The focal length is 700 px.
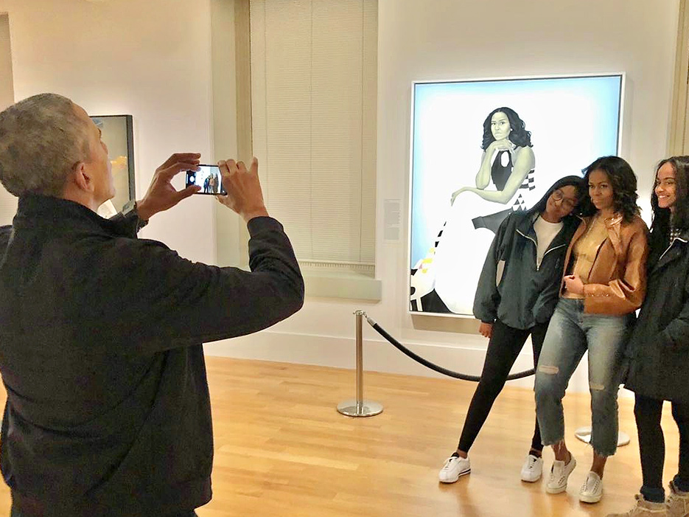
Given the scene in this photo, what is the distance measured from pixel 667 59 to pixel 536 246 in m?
2.36

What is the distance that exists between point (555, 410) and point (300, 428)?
71.4 inches

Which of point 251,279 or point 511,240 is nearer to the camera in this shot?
point 251,279

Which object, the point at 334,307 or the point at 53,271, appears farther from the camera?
the point at 334,307

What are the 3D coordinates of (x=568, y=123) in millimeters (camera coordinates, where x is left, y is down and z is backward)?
(-1649, -990, -5197)

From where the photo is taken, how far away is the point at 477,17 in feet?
17.8

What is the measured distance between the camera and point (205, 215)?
649 centimetres

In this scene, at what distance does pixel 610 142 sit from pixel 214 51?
3.46 metres

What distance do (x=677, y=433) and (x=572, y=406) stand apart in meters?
0.73

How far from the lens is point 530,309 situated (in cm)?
354

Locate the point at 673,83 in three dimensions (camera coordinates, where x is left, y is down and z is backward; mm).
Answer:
(-2337, -1239, -5027)

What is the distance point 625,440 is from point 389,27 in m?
3.56

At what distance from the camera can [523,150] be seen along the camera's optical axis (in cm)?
534

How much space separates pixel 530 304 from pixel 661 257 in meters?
0.67

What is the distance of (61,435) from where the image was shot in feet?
4.31

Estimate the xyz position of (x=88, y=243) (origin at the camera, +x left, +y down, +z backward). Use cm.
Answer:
(45, -3, -124)

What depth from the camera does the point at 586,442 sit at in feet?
14.3

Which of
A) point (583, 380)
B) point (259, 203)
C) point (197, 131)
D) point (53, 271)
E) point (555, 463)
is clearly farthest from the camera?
point (197, 131)

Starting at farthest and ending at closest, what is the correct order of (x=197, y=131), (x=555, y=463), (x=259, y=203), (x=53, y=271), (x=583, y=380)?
(x=197, y=131) → (x=583, y=380) → (x=555, y=463) → (x=259, y=203) → (x=53, y=271)

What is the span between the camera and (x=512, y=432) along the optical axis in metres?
4.51

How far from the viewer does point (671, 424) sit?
4736 mm

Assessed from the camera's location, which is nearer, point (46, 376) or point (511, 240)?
point (46, 376)

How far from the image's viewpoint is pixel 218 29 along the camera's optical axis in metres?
6.37
